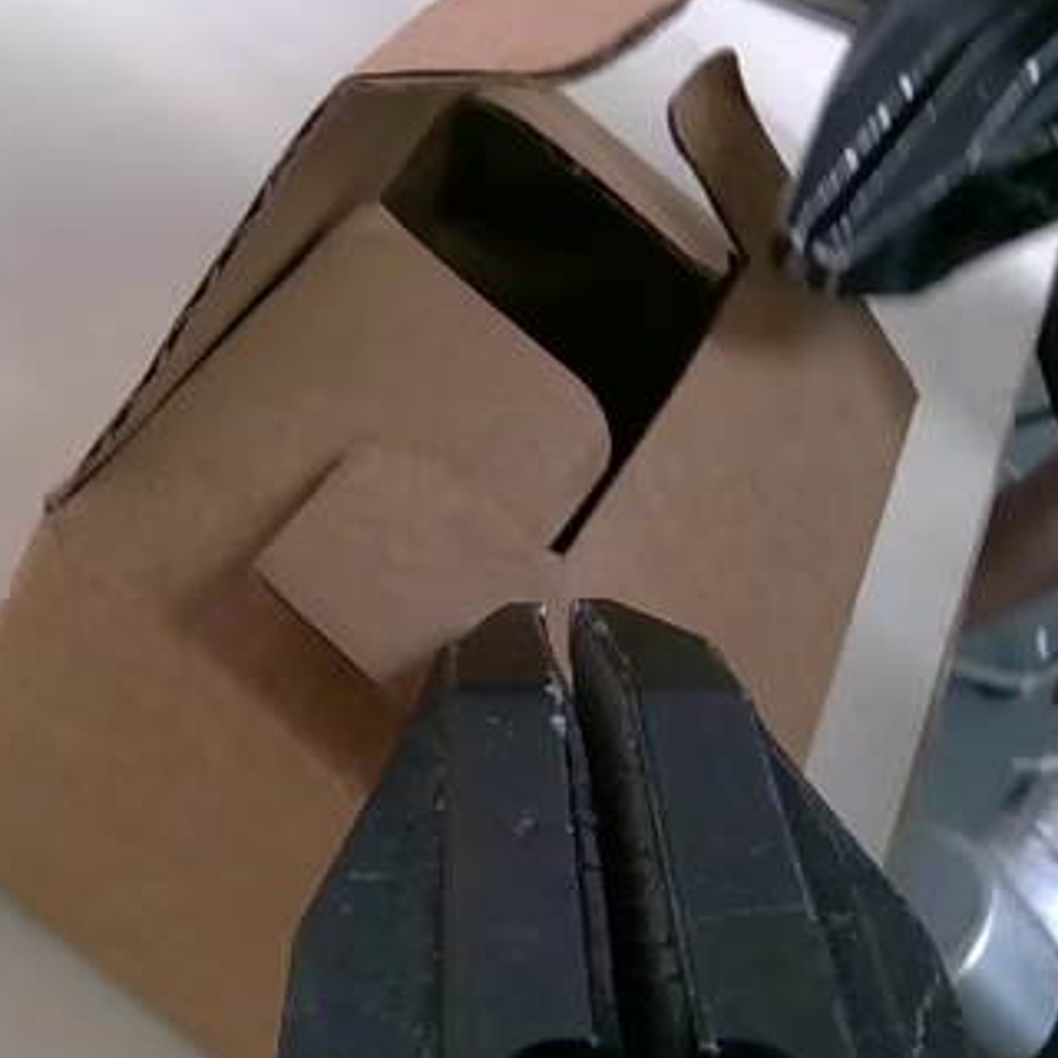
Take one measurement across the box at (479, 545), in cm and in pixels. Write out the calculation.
Physical span: about 12.1 cm
Edge pixels: (164, 1012), (761, 130)
Span in pixels = sqrt((761 - 164)^2 + (1012 - 130)^2) = 1065 px
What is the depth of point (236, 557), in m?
0.10
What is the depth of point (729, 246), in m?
0.15
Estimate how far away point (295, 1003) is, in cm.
6.1
